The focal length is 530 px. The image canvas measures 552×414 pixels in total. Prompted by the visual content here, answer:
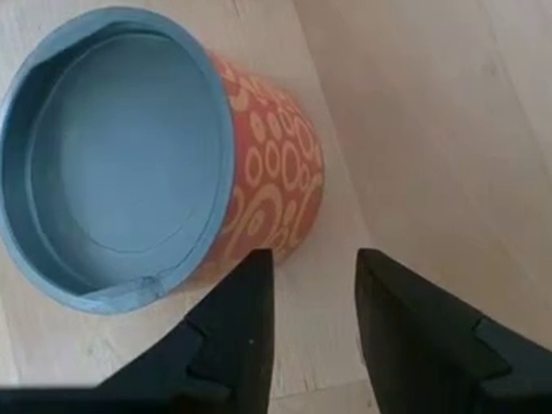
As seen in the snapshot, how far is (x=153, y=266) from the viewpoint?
10.6 centimetres

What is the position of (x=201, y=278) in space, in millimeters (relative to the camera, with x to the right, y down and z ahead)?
(-14, 13, 100)

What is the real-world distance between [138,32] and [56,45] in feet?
0.060

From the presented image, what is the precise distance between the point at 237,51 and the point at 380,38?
43 mm

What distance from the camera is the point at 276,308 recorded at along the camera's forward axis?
5.91 inches

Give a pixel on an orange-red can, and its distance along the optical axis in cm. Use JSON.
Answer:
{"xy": [160, 161], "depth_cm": 10.8}

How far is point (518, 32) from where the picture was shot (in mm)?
128

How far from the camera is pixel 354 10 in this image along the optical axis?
144mm

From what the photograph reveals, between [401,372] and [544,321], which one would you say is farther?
[544,321]

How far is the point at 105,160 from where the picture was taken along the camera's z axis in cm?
11.3

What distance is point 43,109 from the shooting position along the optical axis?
11.5cm

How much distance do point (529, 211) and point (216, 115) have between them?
0.078 metres

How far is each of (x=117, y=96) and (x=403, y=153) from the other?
0.072m

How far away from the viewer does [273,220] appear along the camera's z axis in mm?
115

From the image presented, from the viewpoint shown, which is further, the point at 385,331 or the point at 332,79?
the point at 332,79

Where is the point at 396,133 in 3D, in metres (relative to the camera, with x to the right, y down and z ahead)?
(0.031, -0.019, 0.138)

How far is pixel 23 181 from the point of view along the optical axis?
0.114 metres

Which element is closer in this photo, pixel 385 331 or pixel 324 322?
pixel 385 331
